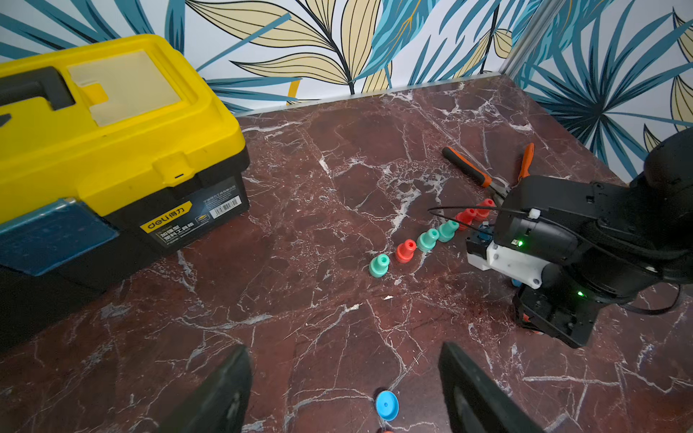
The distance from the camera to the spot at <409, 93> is 61 centimetres.
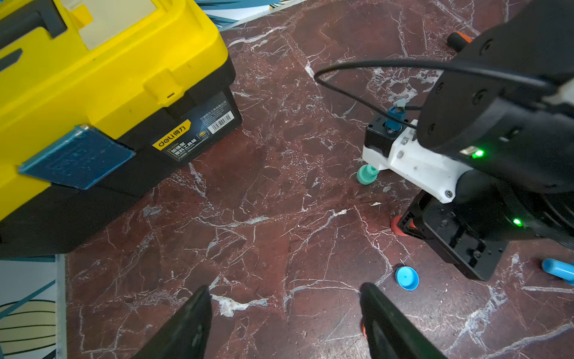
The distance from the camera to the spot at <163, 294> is 28 centimetres.
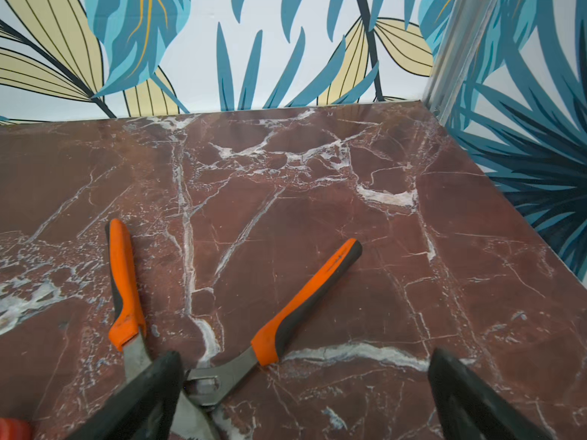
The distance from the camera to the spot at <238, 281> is 21 centimetres.
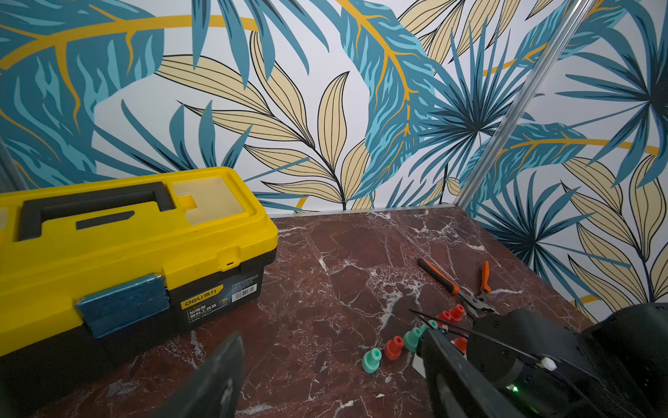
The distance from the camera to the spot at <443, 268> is 62 centimetres.
